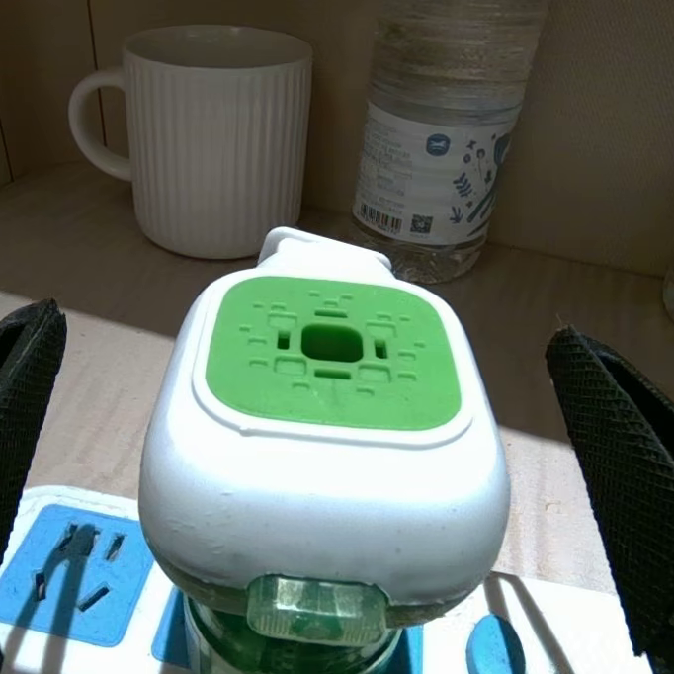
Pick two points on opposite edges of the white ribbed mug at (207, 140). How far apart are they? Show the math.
Physical size ≈ 12.5 cm
Endpoints: (71, 129), (305, 149)
Apparent size = √((305 − 71)² + (149 − 129)²) = 235 px
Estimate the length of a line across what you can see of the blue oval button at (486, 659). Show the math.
Physical size ≈ 1.2 cm
Endpoints: (466, 659), (524, 659)
Apparent size = 524 − 466 = 58 px
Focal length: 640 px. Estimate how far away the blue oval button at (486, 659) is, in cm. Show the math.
Depth = focal length × physical size ÷ apparent size = 640 × 1.2 ÷ 58 = 13.2 cm
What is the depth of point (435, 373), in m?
0.086
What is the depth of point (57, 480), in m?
0.208
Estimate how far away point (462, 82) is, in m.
0.259
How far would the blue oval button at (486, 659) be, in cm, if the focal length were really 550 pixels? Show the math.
Depth = focal length × physical size ÷ apparent size = 550 × 1.2 ÷ 58 = 11.4 cm
